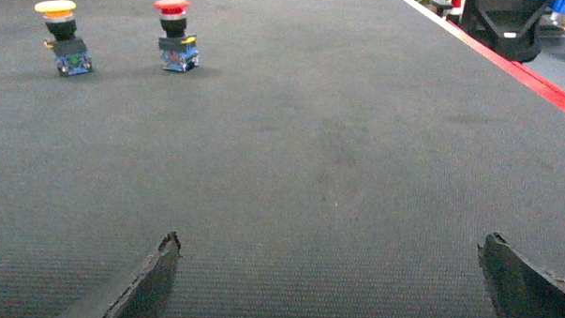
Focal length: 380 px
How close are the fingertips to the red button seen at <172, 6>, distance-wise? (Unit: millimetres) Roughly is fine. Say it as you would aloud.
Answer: Four hundred one millimetres
